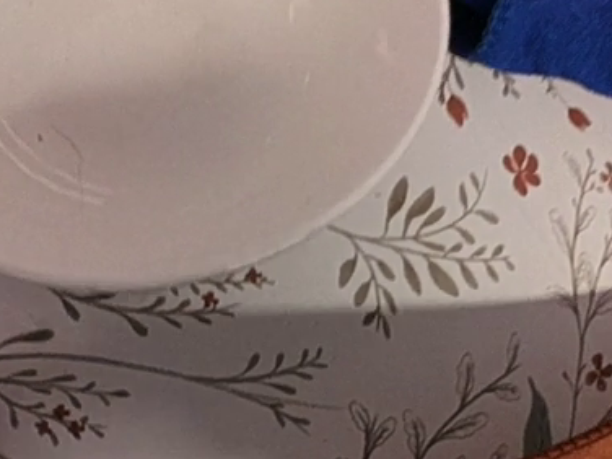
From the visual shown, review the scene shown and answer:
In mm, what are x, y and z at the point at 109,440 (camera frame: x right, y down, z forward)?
(-51, 53, 130)

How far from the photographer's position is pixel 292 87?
0.430ft

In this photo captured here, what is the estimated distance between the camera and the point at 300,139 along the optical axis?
11.8 cm

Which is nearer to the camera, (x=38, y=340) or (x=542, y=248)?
(x=38, y=340)

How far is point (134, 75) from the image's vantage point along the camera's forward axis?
138mm

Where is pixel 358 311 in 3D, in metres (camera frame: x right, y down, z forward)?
(0.015, 0.023, 0.155)

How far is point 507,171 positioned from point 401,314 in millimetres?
63

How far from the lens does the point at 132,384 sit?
13.4 centimetres

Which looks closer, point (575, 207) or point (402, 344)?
point (402, 344)

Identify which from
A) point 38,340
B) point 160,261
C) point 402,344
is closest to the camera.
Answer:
point 160,261

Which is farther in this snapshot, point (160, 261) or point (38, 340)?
point (38, 340)

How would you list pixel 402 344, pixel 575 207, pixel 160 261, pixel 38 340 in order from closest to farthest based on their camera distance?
1. pixel 160 261
2. pixel 38 340
3. pixel 402 344
4. pixel 575 207

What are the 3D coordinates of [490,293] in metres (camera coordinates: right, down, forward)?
(0.058, 0.020, 0.168)

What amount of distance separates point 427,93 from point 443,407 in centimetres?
10.1

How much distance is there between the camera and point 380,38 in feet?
0.362

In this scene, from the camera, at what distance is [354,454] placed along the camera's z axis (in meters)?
0.147

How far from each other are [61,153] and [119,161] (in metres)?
0.015

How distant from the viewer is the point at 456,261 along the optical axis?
16.6 centimetres

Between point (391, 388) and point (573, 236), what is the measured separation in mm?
88

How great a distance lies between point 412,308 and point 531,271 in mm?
47

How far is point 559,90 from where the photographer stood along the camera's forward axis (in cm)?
19.2

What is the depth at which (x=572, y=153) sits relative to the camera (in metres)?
0.188
